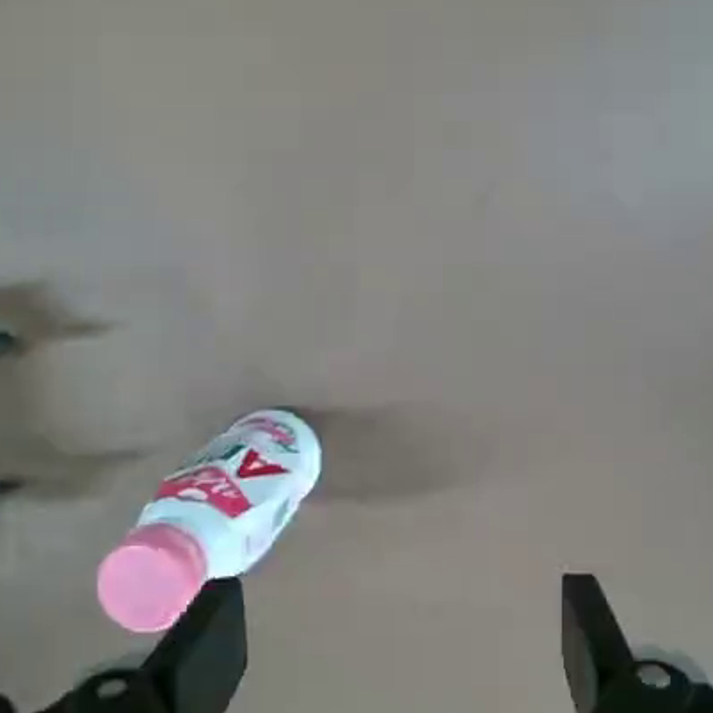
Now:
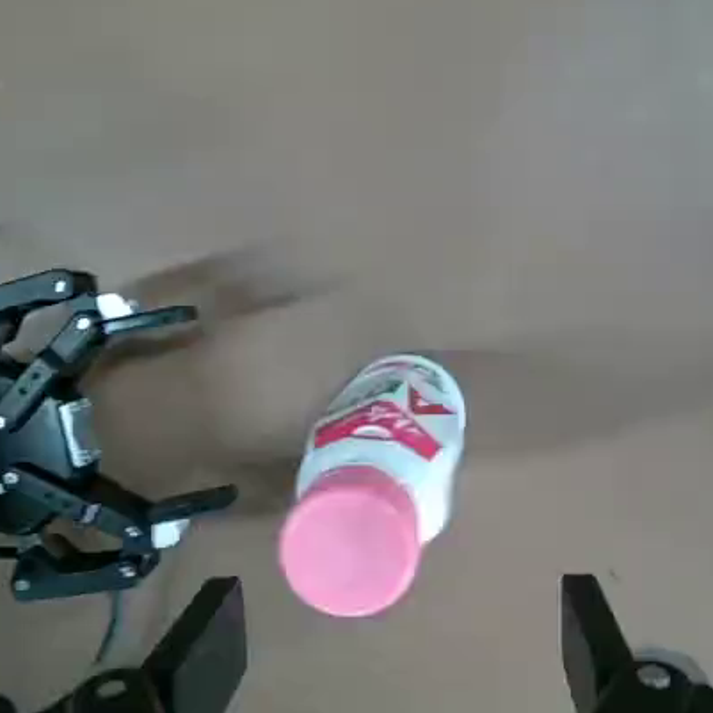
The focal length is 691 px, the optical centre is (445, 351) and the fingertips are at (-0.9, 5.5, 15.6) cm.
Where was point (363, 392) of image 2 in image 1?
[213, 449]
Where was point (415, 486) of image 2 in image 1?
[209, 540]
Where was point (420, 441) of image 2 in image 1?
[233, 502]
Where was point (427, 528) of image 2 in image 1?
[214, 571]
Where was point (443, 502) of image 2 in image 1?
[249, 546]
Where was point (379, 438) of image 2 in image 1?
[194, 500]
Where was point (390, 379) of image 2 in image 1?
[238, 442]
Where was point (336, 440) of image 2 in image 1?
[166, 496]
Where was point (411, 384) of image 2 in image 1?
[254, 447]
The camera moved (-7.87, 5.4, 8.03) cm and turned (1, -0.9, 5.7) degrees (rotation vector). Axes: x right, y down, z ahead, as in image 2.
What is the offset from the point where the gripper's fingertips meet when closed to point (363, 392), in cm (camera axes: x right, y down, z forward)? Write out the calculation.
Same point in image 1: (213, 449)
Lens distortion: small
With the camera's turn undone = (213, 449) rotated by (-1, 0.9, -5.7) degrees = (236, 483)
Parallax in x = 236 - 363 = -127 px
Pixels from centre = 236 - 445 = -209 px
Depth = (focal length * move right - pixels from centre * move ahead) / parallax = (691 * (-7.87) - (-209) * 8.03) / (-127) = (-5438.17 - (-1678.27)) / (-127) = -3759.9 / (-127) = 29.6 cm
Right of the camera = (x - centre x) * depth / focal length = (363 - 445) * 29.6 / 691 = -3.5 cm
Down from the camera = (y - centre y) * depth / focal length = (392 - 351) * 29.6 / 691 = 1.8 cm
From the fingertips = (right, down, depth) - fingertips = (-3.5, 1.8, 29.6) - (-0.9, 5.5, 15.6) = (-2.6, -3.7, 14.0) cm
Would the fingertips close on that exact spot? no
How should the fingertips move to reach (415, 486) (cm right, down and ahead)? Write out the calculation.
Same point in image 1: (209, 540)
Lens distortion: small
With the camera's turn undone = (209, 540) rotated by (-1, 0.9, -5.7) degrees = (240, 574)
Parallax in x = 240 - 415 = -175 px
Pixels from centre = 240 - 445 = -205 px
Depth = (focal length * move right - pixels from centre * move ahead) / parallax = (691 * (-7.87) - (-205) * 8.03) / (-175) = (-5438.17 - (-1646.15)) / (-175) = -3792.02 / (-175) = 21.7 cm
Right of the camera = (x - centre x) * depth / focal length = (415 - 445) * 21.7 / 691 = -0.9 cm
Down from the camera = (y - centre y) * depth / focal length = (486 - 351) * 21.7 / 691 = 4.2 cm
From the fingertips = (right, down, depth) - fingertips = (-0.9, 4.2, 21.7) - (-0.9, 5.5, 15.6) = (0.0, -1.3, 6.1) cm
Would the fingertips close on that exact spot? no
